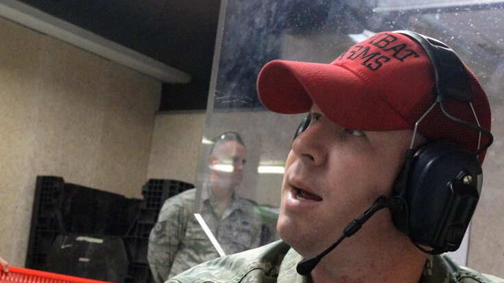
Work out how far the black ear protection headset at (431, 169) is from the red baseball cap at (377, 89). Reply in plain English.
The direct distance between the black ear protection headset at (431, 169) and the red baseball cap at (377, 89) works out to 0.4 ft.
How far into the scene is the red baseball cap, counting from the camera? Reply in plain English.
In camera coordinates, the red baseball cap has a depth of 5.5 ft.
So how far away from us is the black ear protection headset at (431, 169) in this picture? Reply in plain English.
The depth of the black ear protection headset at (431, 169) is 5.4 ft.
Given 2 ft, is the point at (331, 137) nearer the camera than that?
No.
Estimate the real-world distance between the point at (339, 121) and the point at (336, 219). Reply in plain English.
The actual distance between the point at (339, 121) and the point at (336, 219) is close to 0.4 ft.
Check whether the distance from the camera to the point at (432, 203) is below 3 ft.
No.
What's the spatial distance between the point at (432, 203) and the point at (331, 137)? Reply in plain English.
The straight-line distance between the point at (432, 203) and the point at (331, 137) is 0.5 ft.
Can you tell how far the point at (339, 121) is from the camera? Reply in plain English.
As far as I can tell, the point at (339, 121) is 5.6 ft from the camera.
